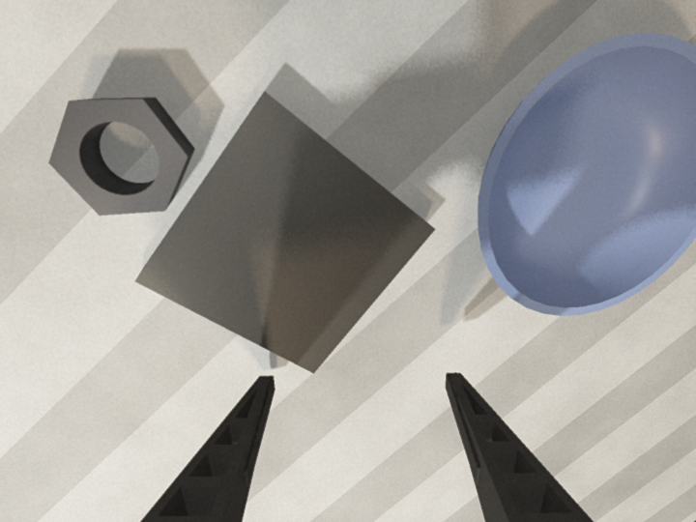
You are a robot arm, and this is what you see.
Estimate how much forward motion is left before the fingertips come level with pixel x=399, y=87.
About 1.3 cm
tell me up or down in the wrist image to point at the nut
Up
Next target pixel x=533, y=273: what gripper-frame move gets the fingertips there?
Right 5.7 cm, up 3.3 cm, forward 1.4 cm
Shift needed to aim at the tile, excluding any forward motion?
Left 2.2 cm, up 5.0 cm
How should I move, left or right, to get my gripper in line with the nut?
Left
